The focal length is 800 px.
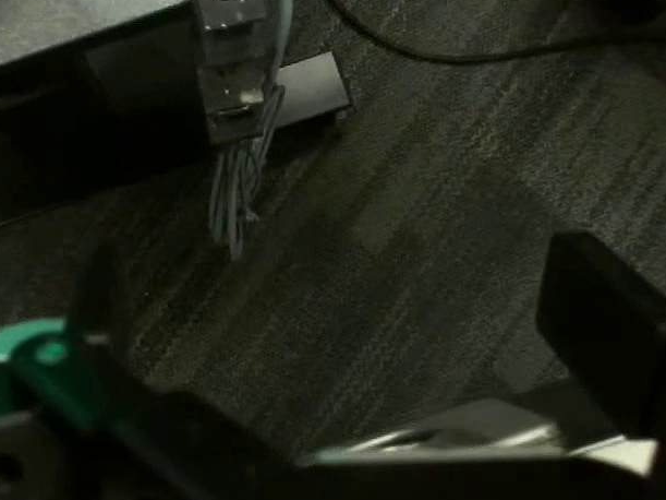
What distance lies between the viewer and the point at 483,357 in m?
1.005

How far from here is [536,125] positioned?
1.052 m

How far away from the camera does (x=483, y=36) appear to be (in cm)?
106.1

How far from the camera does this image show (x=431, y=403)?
992 mm

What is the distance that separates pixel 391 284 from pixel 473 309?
103 mm

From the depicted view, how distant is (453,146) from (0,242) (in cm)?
58.1

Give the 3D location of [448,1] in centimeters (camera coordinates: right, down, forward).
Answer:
(14.5, -31.9, 105.9)

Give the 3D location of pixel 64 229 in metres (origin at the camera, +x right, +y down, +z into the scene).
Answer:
(-0.334, -0.025, 0.964)

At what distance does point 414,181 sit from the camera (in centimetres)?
102.5

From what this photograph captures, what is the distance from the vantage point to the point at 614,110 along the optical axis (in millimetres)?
1066

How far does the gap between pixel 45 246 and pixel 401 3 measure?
550 millimetres

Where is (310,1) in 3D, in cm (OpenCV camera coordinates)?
(-3.1, -32.2, 104.4)

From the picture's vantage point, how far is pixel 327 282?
99.7cm

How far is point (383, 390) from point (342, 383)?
0.161 feet

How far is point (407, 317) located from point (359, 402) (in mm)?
119

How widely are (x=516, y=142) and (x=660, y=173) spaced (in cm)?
18.0

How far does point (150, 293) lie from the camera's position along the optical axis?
3.190 feet

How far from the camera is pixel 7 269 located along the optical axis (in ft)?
3.111
